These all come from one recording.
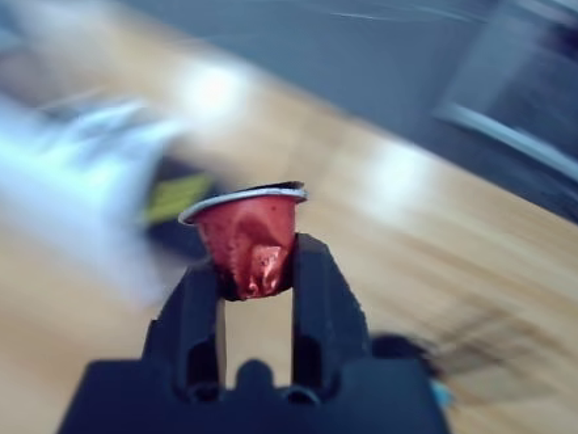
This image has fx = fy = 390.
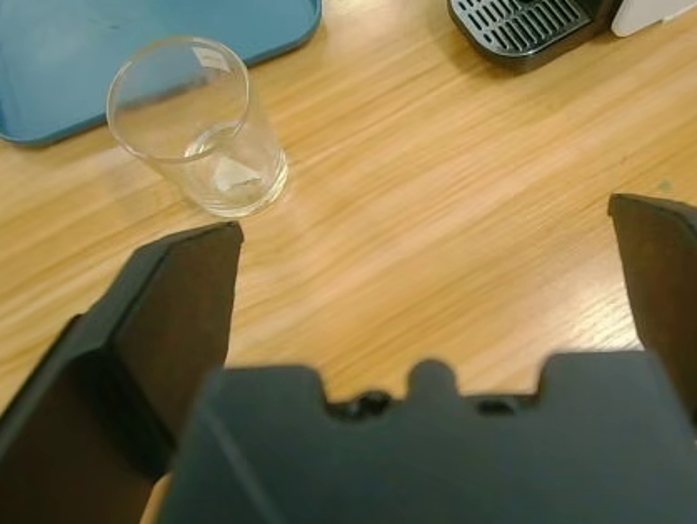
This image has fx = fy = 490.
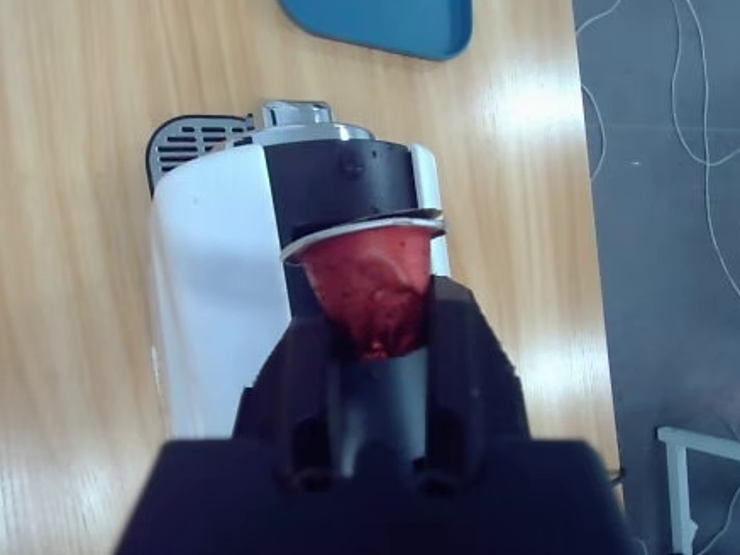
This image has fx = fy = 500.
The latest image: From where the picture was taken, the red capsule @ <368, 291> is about 4.0 inches away.
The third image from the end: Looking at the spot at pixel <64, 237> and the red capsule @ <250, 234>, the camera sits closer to the red capsule @ <250, 234>.
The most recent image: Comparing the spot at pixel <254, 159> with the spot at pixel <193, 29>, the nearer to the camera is the spot at pixel <254, 159>.
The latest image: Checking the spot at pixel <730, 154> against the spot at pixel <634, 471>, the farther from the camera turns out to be the spot at pixel <730, 154>.
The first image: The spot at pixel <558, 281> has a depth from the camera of 22.2 inches.
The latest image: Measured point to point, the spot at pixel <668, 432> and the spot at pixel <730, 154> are 42.1 inches apart.
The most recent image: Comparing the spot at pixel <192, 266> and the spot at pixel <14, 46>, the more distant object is the spot at pixel <14, 46>.
